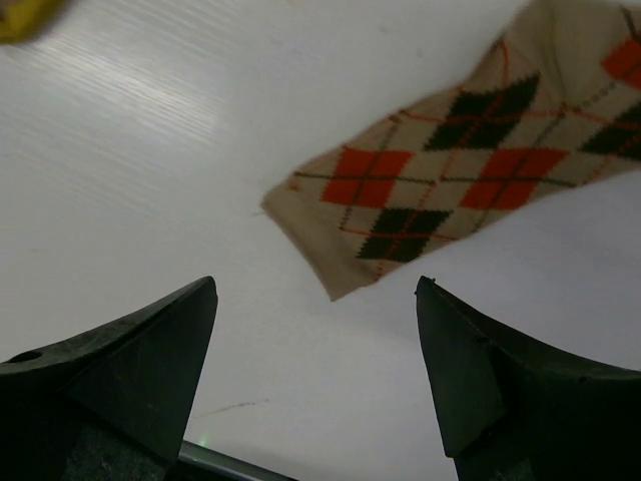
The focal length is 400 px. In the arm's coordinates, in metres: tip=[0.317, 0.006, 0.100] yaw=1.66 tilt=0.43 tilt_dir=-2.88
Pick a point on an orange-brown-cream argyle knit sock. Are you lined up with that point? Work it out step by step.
Orange-brown-cream argyle knit sock: pixel (542, 122)
Spot straight below the gripper: (331, 211)
Error right in the image ≈ 0.100 m
Error up in the image ≈ 0.050 m
Image right, in the arm's axes = (cos(yaw), sin(yaw)) = (cos(1.66), sin(1.66)) = (-0.089, 0.996)
Image up, in the arm's axes = (-sin(yaw), cos(yaw)) = (-0.996, -0.089)
Move = error right × image right + error up × image up = 0.100 × (-0.089, 0.996) + 0.050 × (-0.996, -0.089) = (-0.059, 0.095) m
Goal = tip + move = (0.317, 0.006) + (-0.059, 0.095) = (0.258, 0.101) m
Length of the move = √((-0.059)² + 0.095²) = 0.112 m
Lined up (within 0.02 m)? 0.112 ≥ 0.02, so no
